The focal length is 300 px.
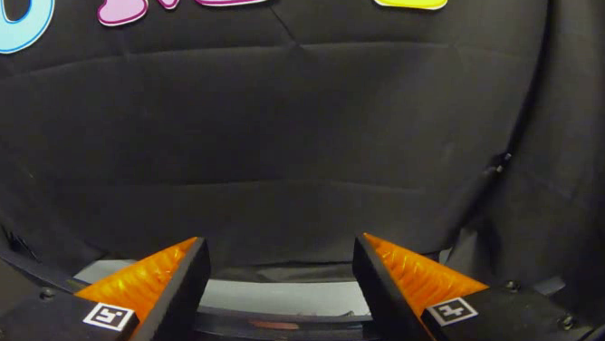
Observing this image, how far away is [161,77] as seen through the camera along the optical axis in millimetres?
452

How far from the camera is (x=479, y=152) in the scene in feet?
1.95

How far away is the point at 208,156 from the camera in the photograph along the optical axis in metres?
0.57

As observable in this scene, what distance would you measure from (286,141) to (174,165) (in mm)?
244

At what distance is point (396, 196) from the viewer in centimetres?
66.4

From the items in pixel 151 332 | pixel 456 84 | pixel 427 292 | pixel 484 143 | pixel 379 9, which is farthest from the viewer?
pixel 484 143

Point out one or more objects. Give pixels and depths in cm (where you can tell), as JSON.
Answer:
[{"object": "washing machine", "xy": [275, 332]}, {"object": "black cloth wall", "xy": [257, 132], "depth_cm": 53.5}]

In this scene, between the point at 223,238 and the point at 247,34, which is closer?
the point at 247,34

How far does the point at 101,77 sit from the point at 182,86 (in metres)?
0.17

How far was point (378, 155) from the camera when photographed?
0.58 metres

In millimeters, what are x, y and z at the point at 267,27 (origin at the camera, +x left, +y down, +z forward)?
(52, -251, 407)

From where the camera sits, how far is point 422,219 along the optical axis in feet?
2.41

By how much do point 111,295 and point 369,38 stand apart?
48.5cm

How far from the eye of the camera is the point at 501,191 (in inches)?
26.15

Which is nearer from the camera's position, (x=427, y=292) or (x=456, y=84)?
(x=427, y=292)

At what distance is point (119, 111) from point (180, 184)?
0.23m

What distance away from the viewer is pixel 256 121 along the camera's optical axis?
20.47 inches

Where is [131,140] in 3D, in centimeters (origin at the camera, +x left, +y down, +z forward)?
(34.8, -6.0, 53.5)
